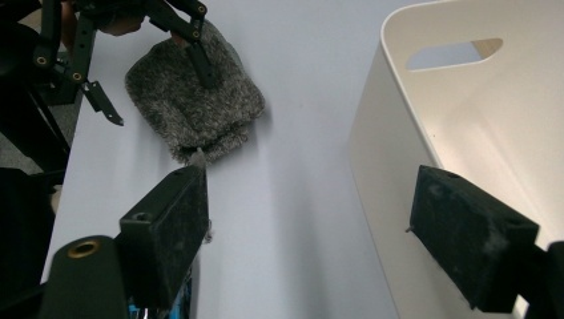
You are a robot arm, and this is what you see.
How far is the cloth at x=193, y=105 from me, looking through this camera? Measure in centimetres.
The camera is 30.0 cm from the cloth at x=193, y=105.
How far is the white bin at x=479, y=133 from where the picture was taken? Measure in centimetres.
Looks like 30.9 cm.
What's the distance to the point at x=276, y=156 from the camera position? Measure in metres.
Looks like 0.308 m.
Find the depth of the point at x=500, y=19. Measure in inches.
Estimated at 8.5 in.
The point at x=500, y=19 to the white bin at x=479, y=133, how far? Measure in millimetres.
It comes to 131 mm.
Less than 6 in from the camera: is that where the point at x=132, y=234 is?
Yep
